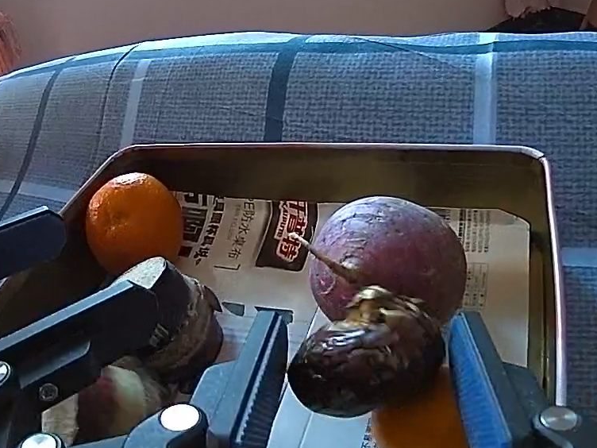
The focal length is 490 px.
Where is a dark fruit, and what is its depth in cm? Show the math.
Pixel: (383, 352)
Opposite edges: (334, 321), (402, 400)
Span in the image = √((402 - 334)² + (400 - 321)²) = 104 px
True span ≈ 2.4 cm
Depth = focal length × true span / span in the image = 490 × 2.4 / 104 = 11.3 cm
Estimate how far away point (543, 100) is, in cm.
20.3
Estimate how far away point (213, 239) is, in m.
0.224
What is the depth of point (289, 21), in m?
1.429
